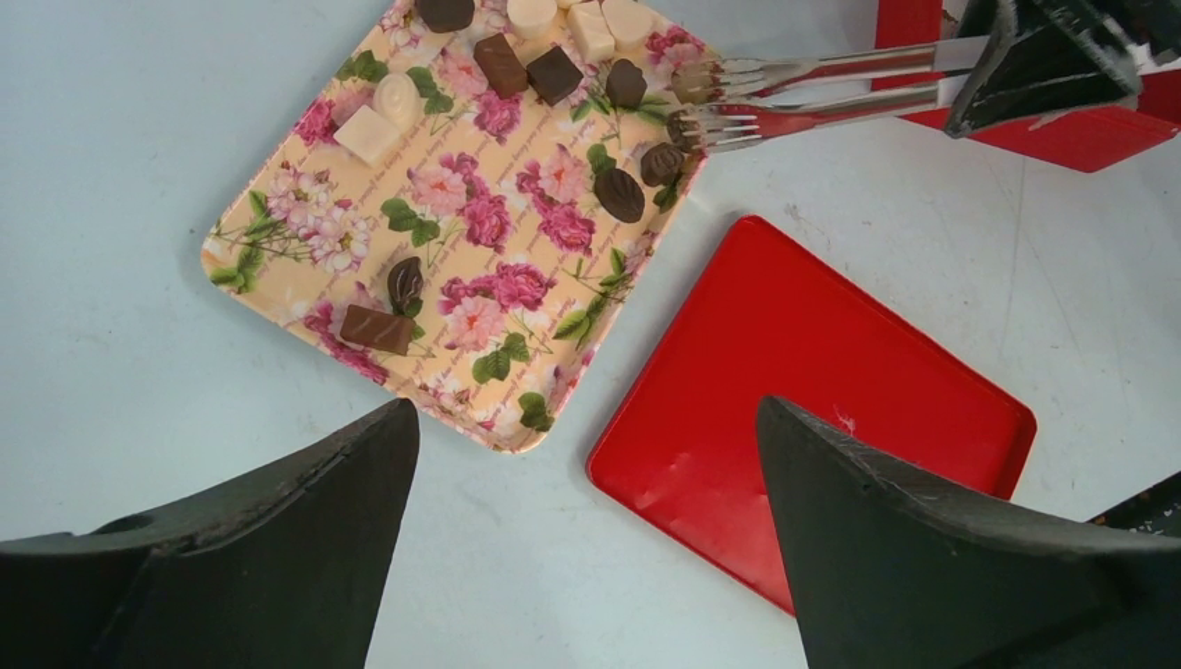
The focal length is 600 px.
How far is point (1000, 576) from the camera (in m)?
0.060
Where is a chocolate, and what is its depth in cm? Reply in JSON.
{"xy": [506, 75], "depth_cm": 36.7}
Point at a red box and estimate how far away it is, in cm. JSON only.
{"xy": [1092, 138], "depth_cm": 41.7}
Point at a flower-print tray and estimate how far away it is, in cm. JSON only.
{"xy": [478, 202], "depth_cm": 36.1}
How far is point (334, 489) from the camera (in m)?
0.100
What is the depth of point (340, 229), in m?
0.344
